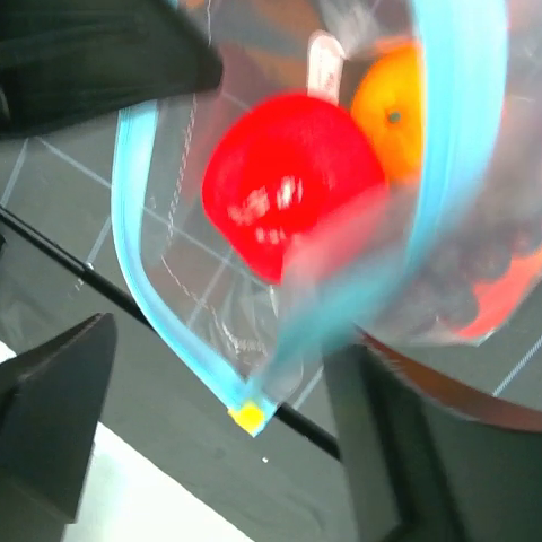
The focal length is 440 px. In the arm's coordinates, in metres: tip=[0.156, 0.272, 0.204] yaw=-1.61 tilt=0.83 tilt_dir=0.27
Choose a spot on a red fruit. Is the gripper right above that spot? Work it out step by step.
Red fruit: pixel (296, 160)
Spot straight below the gripper: (301, 271)
Offset right in the image ≈ 0.021 m
Offset up in the image ≈ 0.058 m
Image right, in the arm's axes = (cos(yaw), sin(yaw)) = (cos(-1.61), sin(-1.61)) = (-0.039, -0.999)
Image up, in the arm's axes = (-sin(yaw), cos(yaw)) = (0.999, -0.039)
Move = offset right * image right + offset up * image up = 0.021 * (-0.039, -0.999) + 0.058 * (0.999, -0.039) = (0.057, -0.023) m
Goal = tip + move = (0.156, 0.272) + (0.057, -0.023) = (0.213, 0.249) m
Distance to move = sqrt(0.057^2 + (-0.023)^2) = 0.061 m
Lined up (within 0.02 m)? 0.061 >= 0.02, so no
